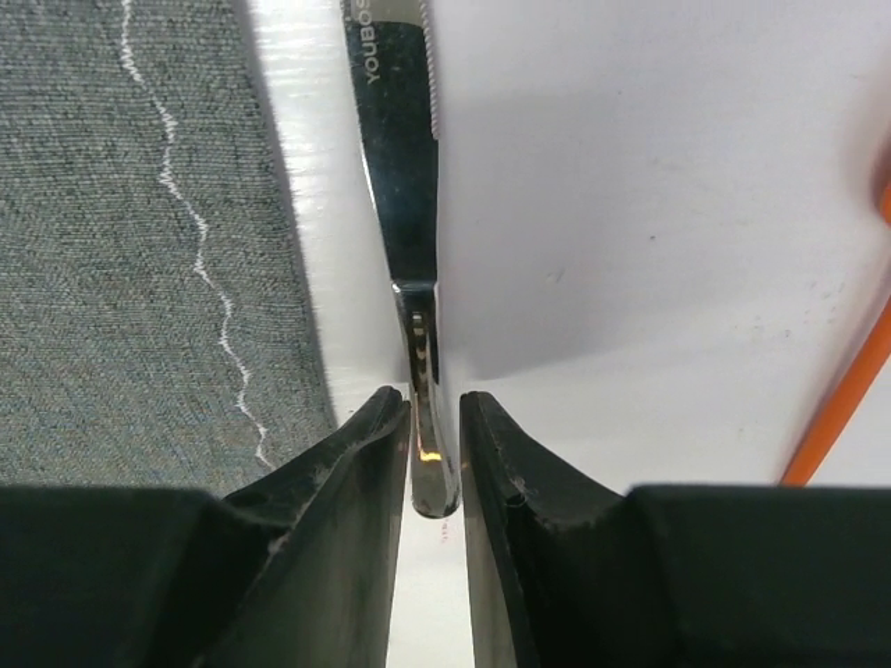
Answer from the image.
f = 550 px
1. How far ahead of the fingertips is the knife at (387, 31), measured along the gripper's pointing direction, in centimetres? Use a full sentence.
The forward distance from the fingertips along the gripper's pointing direction to the knife at (387, 31) is 2.6 cm.
